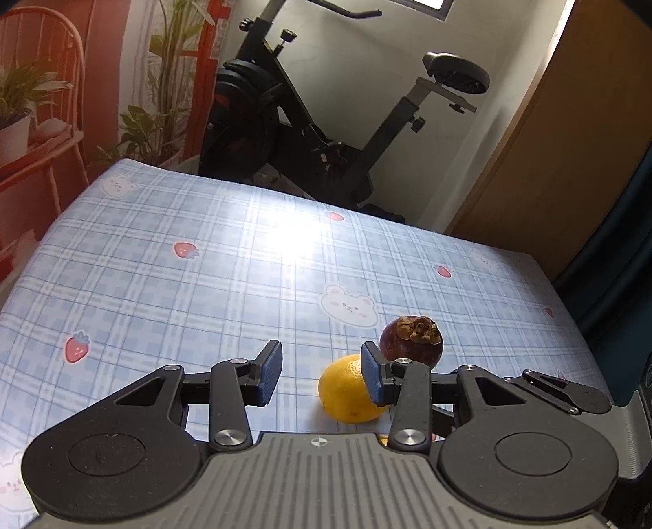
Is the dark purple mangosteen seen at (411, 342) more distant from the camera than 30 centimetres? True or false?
False

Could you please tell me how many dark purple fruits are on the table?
There is one dark purple fruit on the table.

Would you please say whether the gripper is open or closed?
The gripper is open.

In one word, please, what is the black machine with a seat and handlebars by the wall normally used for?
Exercise

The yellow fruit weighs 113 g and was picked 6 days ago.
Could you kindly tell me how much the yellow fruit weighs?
The yellow fruit weighs 113 g.

